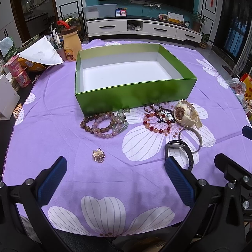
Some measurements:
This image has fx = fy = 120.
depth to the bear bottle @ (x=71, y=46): 13 inches
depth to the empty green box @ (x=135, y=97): 9 inches
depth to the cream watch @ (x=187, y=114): 9 inches
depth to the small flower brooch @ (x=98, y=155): 8 inches
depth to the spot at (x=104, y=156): 8 inches
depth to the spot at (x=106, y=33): 54 inches
